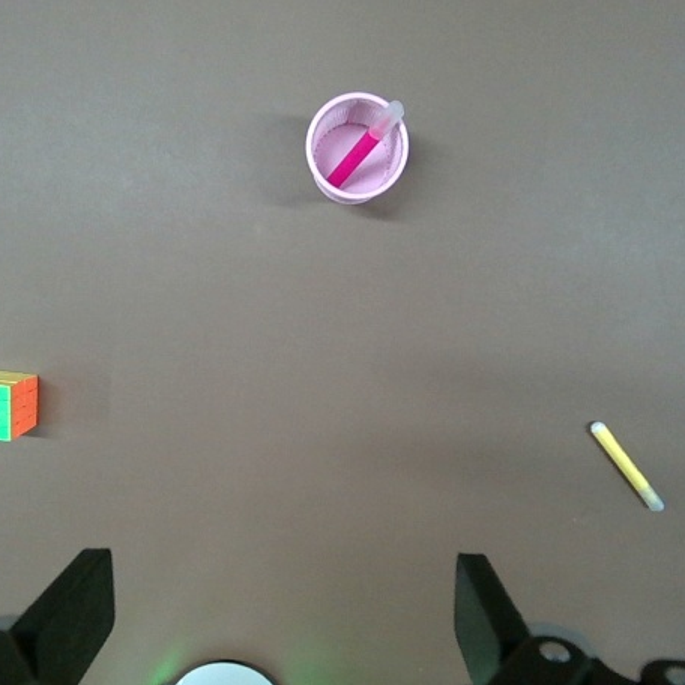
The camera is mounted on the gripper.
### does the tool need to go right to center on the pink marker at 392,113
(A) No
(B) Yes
B

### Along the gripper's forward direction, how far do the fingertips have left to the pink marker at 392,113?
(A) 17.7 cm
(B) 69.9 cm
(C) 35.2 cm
C

